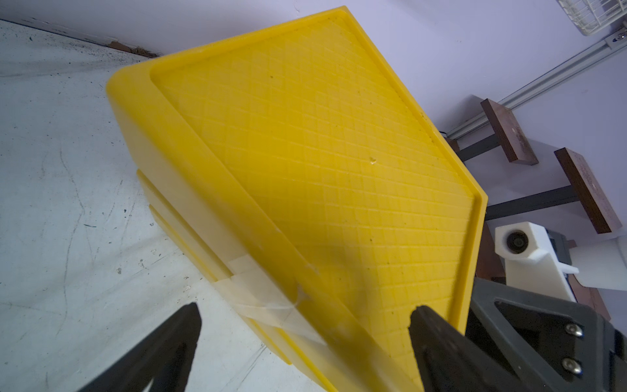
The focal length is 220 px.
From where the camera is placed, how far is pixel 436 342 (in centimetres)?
7.9

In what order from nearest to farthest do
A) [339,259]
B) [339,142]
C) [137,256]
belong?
[339,259]
[339,142]
[137,256]

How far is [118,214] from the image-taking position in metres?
0.250

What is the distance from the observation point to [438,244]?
0.150 meters

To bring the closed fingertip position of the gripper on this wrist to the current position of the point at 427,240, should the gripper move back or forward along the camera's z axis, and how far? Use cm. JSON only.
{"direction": "forward", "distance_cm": 5.1}

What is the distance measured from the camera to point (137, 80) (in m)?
0.085

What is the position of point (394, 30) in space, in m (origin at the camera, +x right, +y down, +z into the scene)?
(0.138, -0.243, 0.352)

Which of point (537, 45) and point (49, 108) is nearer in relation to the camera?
point (49, 108)

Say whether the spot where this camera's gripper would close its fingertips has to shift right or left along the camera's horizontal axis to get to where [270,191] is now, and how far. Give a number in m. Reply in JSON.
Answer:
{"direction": "left", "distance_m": 0.017}

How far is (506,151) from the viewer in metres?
0.488

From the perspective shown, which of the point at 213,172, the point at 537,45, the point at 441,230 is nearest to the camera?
the point at 213,172

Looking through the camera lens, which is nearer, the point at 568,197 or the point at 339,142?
the point at 339,142

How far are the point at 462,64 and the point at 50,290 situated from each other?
691 millimetres

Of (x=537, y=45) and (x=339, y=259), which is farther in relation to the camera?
(x=537, y=45)

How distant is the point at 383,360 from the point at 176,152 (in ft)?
0.377

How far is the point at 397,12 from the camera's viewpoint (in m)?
0.327

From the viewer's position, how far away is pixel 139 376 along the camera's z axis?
0.061 m

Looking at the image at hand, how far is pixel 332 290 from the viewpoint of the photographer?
0.100 metres

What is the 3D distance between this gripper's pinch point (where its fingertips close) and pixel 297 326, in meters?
0.011

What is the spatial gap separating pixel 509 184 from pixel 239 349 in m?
0.739

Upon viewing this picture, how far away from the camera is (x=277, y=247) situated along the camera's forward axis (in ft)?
0.289

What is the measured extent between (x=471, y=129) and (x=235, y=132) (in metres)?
0.789

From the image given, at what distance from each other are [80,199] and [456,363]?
34.2cm

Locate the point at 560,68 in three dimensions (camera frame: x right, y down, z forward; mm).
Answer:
(582, -268, 506)

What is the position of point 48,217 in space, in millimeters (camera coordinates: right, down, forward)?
(-263, 23, 223)

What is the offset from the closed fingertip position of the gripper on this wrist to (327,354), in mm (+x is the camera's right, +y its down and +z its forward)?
(8, 17, 3)

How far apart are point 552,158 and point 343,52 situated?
0.673m
